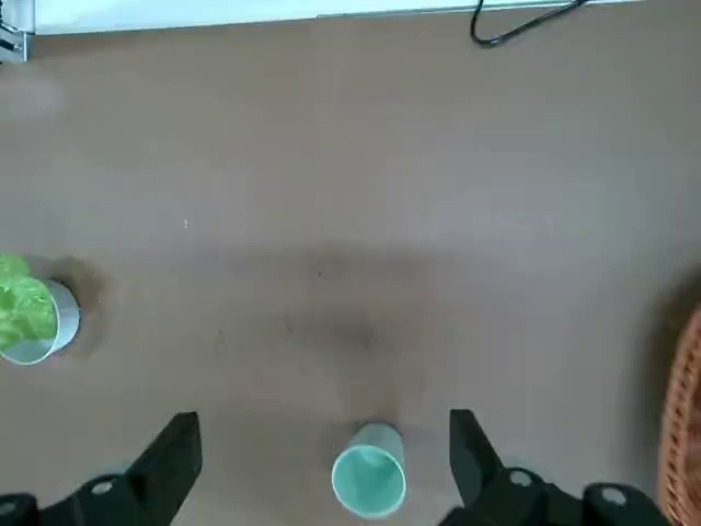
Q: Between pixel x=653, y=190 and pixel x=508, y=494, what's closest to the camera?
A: pixel x=508, y=494
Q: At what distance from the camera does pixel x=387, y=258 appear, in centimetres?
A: 50.2 centimeters
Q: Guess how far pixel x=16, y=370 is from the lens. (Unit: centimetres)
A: 62.3 centimeters
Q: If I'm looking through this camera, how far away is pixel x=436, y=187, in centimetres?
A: 48.5 centimeters
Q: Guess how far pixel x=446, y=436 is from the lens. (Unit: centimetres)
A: 50.0 centimeters
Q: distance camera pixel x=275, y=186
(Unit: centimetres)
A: 52.5 centimeters
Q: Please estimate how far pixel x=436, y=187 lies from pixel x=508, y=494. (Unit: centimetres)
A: 42.2 centimeters
